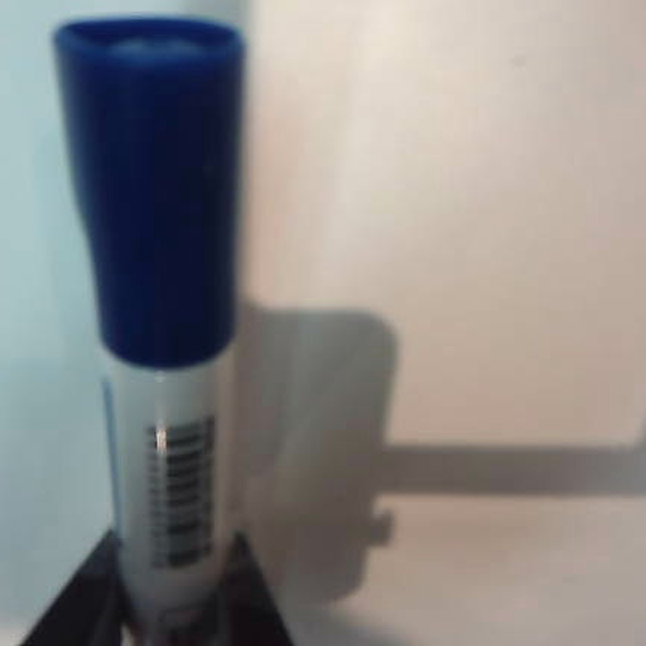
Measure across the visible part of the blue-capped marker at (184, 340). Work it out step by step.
Physical span ≈ 7.1 cm
Opposite edges: (145, 16), (215, 586)
Apparent span = √((215 - 145)² + (586 - 16)²) = 574 px
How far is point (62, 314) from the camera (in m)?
0.10
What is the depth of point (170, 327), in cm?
7.6
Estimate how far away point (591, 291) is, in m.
0.09
